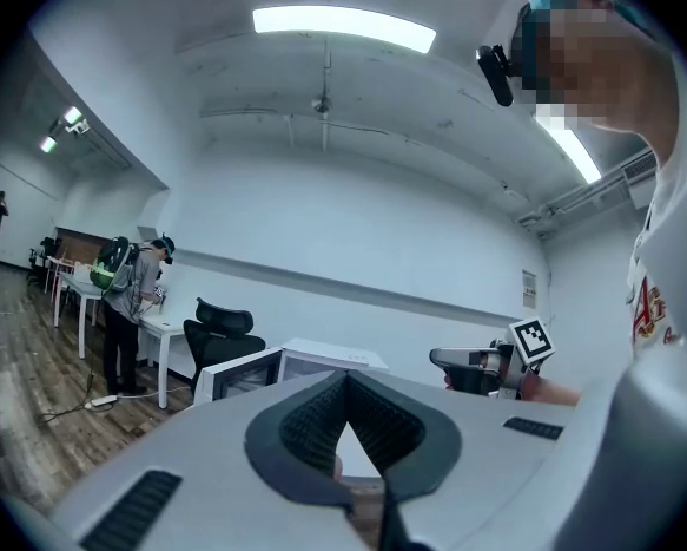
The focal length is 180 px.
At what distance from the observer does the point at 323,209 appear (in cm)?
180.1

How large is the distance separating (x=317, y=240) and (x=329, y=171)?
0.88m

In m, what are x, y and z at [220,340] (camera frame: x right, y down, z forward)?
(-0.668, 0.347, 0.819)

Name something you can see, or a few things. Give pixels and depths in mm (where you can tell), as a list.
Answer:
- person (127, 302)
- office chair (222, 333): 821 mm

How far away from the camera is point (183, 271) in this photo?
64.29 inches

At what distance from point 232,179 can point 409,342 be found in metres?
2.73

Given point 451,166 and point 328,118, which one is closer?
point 328,118

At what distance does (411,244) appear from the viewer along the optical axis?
1.82 meters

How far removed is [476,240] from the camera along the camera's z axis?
1.94 m

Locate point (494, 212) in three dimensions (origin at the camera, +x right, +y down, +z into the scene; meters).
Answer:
(2.212, -0.945, 2.091)

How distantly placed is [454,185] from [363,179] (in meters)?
1.30

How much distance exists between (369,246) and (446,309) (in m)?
1.16

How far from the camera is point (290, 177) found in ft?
6.04

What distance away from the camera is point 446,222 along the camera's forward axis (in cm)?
193.3

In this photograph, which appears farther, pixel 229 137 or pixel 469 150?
pixel 229 137

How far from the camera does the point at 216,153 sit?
1816mm

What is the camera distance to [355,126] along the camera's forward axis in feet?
5.10
